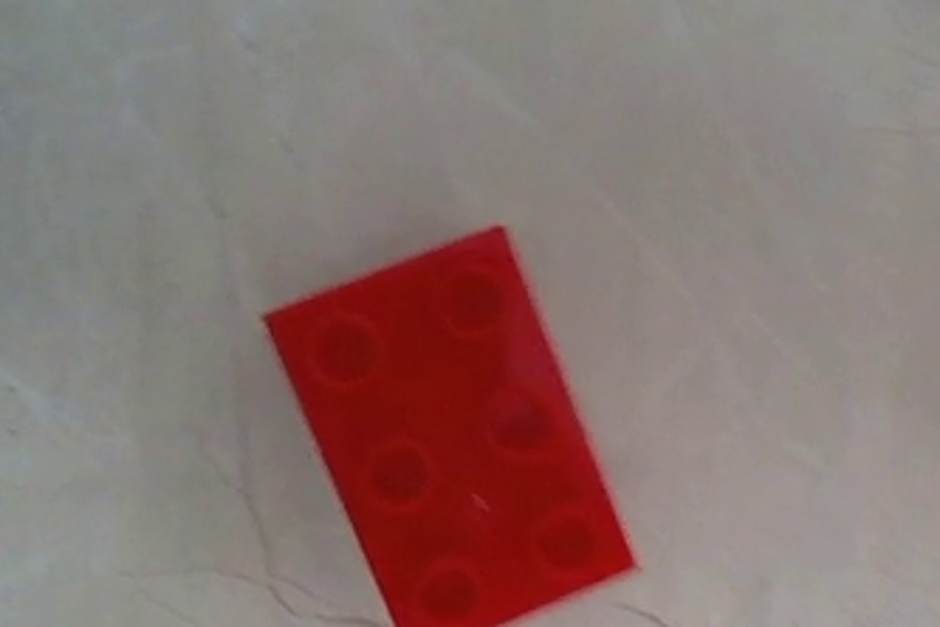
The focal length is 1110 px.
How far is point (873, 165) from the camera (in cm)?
16.5
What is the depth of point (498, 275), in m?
0.137
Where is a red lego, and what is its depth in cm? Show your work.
Pixel: (424, 368)
Opposite edges: (382, 268), (519, 615)
Apparent size = sqrt((519 - 382)^2 + (615 - 268)^2) = 373 px
Physical size ≈ 4.7 cm
Distance from the camera = focal length * physical size / apparent size = 1110 * 4.7 / 373 = 14.0 cm
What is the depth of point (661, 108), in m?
0.159
